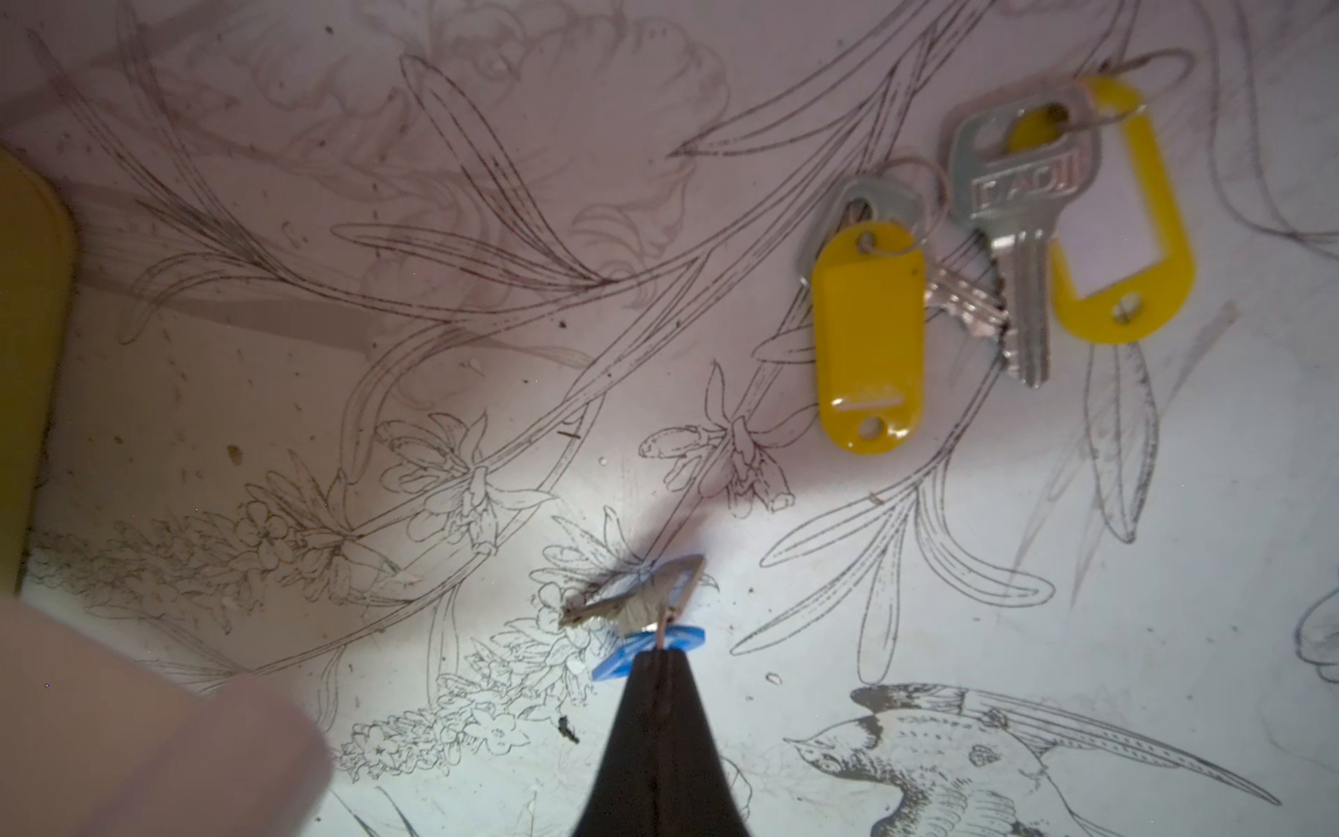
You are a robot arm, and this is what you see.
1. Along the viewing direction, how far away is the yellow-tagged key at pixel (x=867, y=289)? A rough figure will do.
That's 0.10 metres.
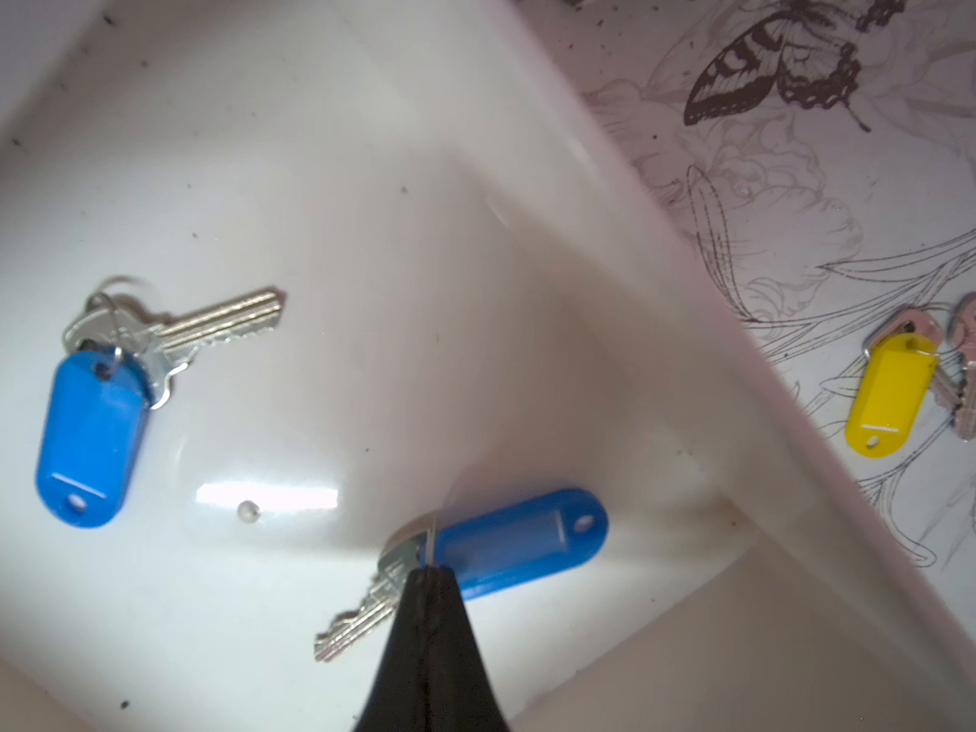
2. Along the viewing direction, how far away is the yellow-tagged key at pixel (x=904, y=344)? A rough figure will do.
That's 0.16 metres.
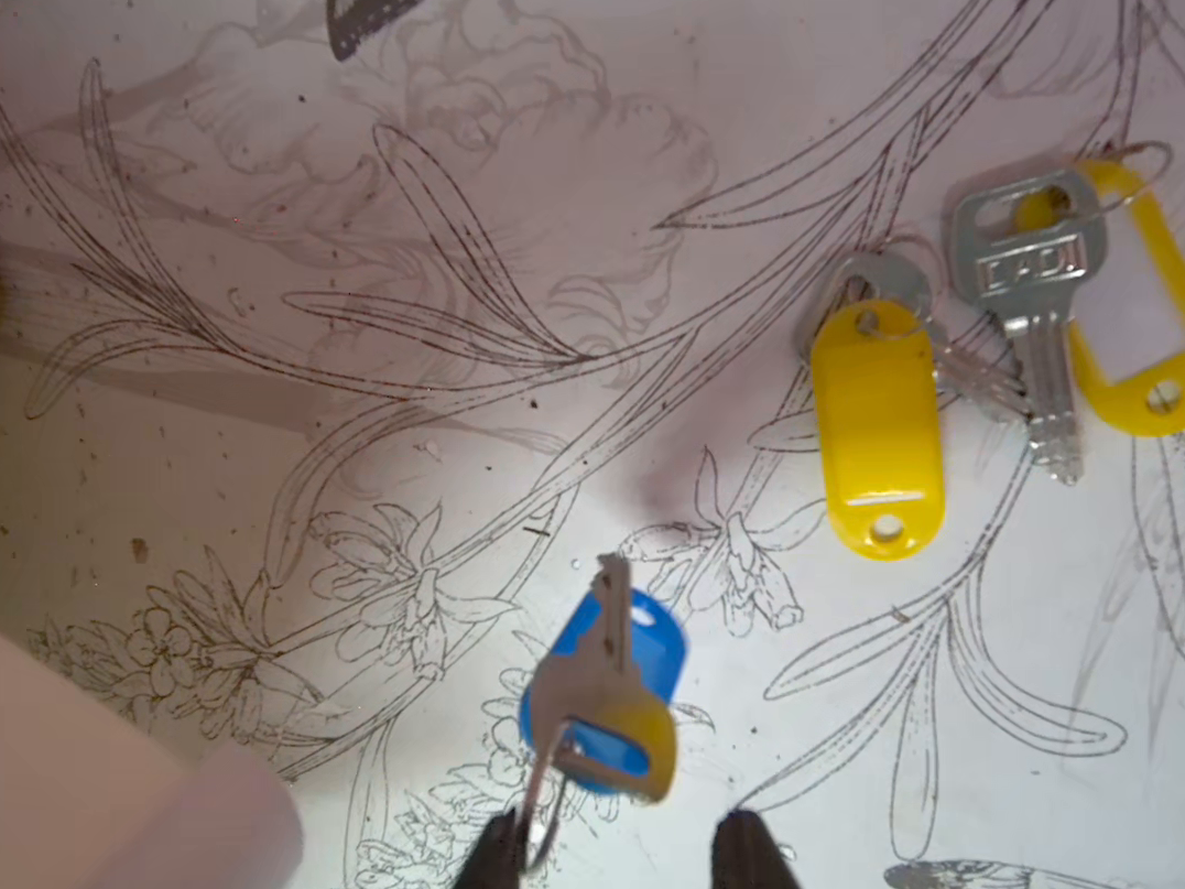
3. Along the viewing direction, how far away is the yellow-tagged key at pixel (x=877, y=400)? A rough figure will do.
That's 0.14 metres.
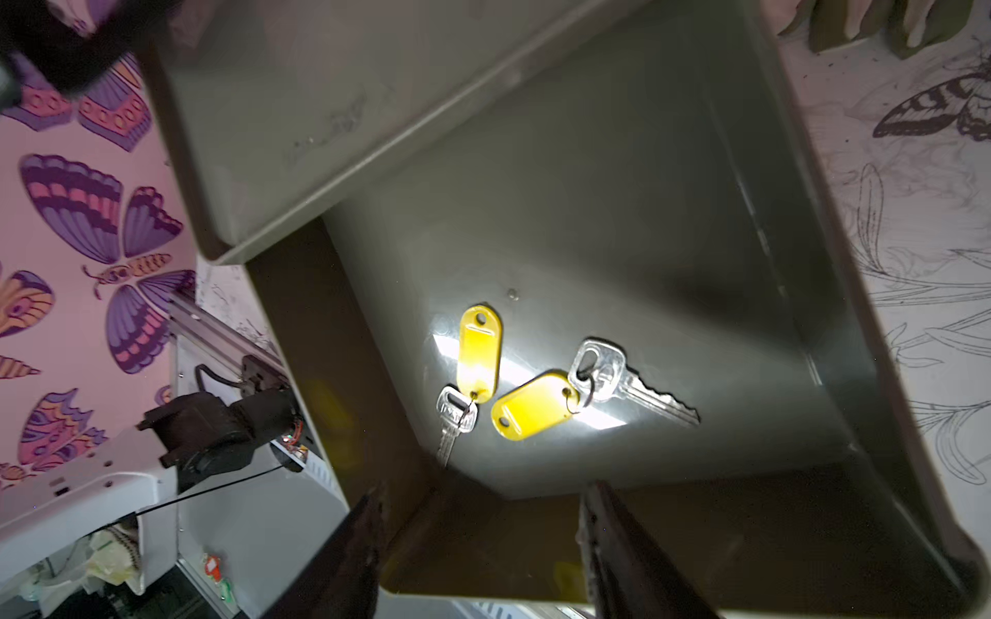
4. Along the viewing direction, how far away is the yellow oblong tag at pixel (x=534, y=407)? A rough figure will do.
That's 0.17 metres.
